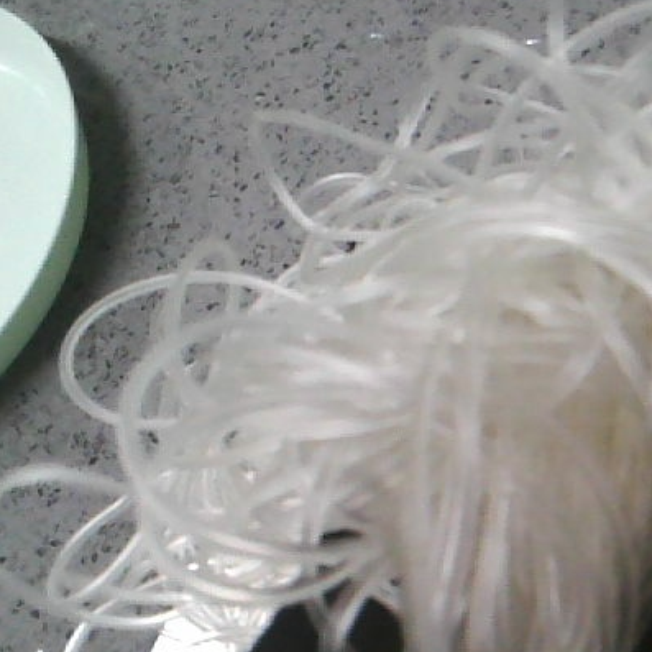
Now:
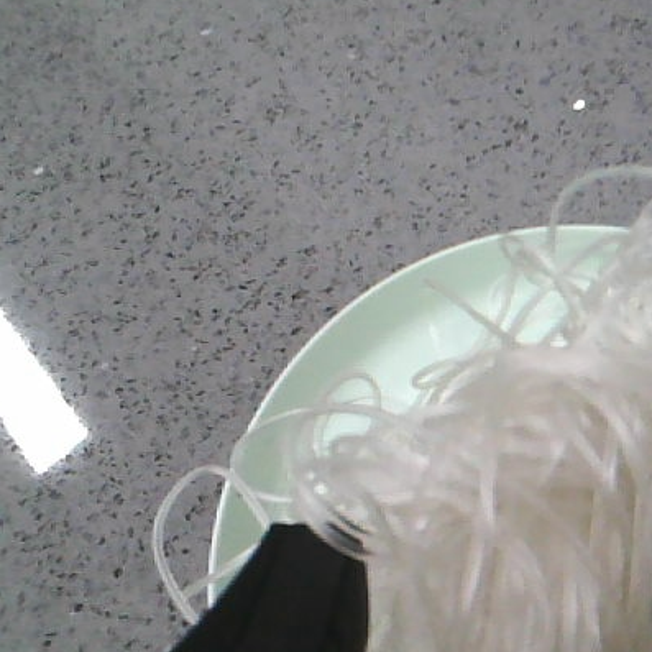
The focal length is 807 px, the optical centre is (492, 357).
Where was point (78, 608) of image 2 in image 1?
out of view
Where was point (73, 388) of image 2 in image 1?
out of view
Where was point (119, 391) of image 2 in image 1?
out of view
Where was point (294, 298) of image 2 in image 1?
out of view
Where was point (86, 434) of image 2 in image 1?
out of view
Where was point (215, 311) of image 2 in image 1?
out of view
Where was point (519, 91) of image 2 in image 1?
out of view
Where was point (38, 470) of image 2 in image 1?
out of view
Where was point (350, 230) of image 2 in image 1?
out of view
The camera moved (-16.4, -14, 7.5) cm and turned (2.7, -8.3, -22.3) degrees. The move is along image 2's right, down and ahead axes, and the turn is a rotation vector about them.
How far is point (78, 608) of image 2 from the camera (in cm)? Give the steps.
Match in image 1: out of view, so can't triangulate
Estimated depth: about 22.3 cm
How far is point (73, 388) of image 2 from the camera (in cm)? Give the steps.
Match in image 1: out of view, so can't triangulate
Estimated depth: about 25.4 cm
